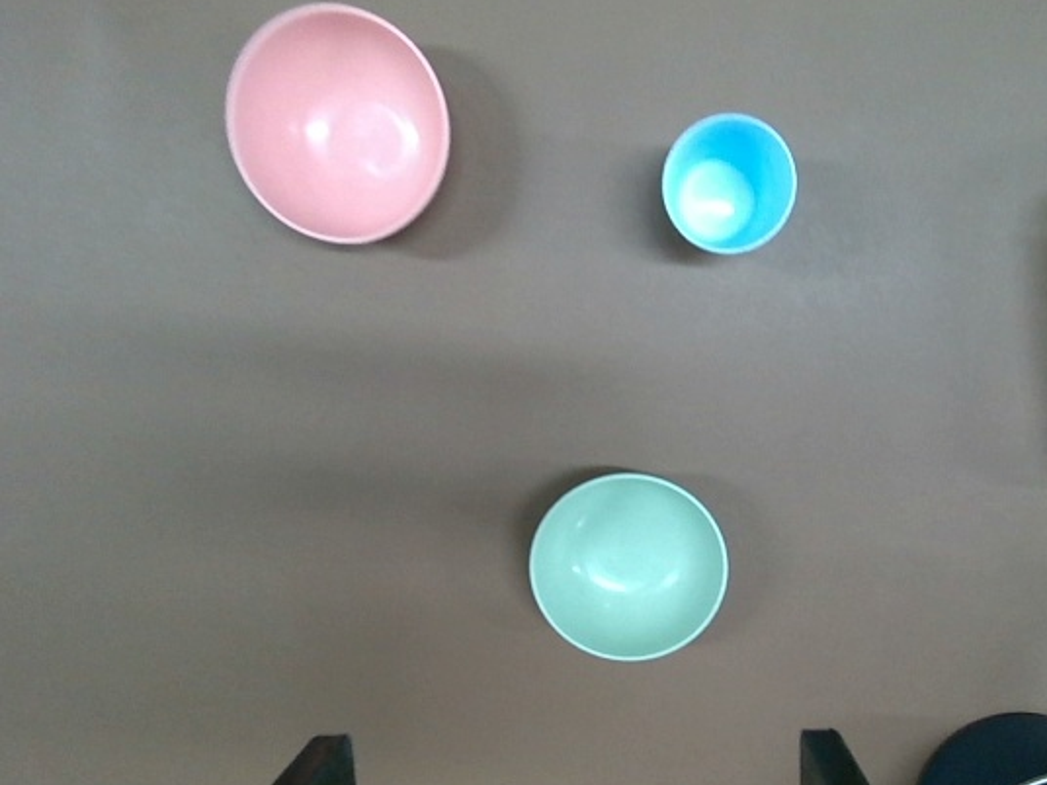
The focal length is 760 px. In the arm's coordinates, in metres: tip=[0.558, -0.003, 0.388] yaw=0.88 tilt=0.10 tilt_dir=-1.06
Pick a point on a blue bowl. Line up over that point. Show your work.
Blue bowl: pixel (731, 180)
Where the gripper would land: (629, 433)
Offset right in the image ≈ 0.070 m
Offset up in the image ≈ 0.172 m
Image right, in the arm's axes = (cos(yaw), sin(yaw)) = (cos(0.88), sin(0.88)) = (0.637, 0.771)
Image up, in the arm's axes = (-sin(yaw), cos(yaw)) = (-0.771, 0.637)
Move = offset right * image right + offset up * image up = 0.070 * (0.637, 0.771) + 0.172 * (-0.771, 0.637) = (-0.088, 0.164) m
Target = tip + move = (0.558, -0.003) + (-0.088, 0.164) = (0.470, 0.161) m
Distance to move = sqrt((-0.088)^2 + 0.164^2) = 0.186 m
Lined up before moving (within 0.02 m)? 0.186 >= 0.02, so no
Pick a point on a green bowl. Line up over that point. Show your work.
Green bowl: pixel (628, 555)
Where the gripper would land: (629, 433)
Offset right in the image ≈ -0.002 m
Offset up in the image ≈ -0.091 m
Image right, in the arm's axes = (cos(yaw), sin(yaw)) = (cos(0.88), sin(0.88)) = (0.637, 0.771)
Image up, in the arm's axes = (-sin(yaw), cos(yaw)) = (-0.771, 0.637)
Move = offset right * image right + offset up * image up = -0.002 * (0.637, 0.771) + (-0.091) * (-0.771, 0.637) = (0.069, -0.060) m
Target = tip + move = (0.558, -0.003) + (0.069, -0.060) = (0.627, -0.063) m
Distance to move = sqrt(0.069^2 + (-0.060)^2) = 0.091 m
Lined up before moving (within 0.02 m)? 0.091 >= 0.02, so no
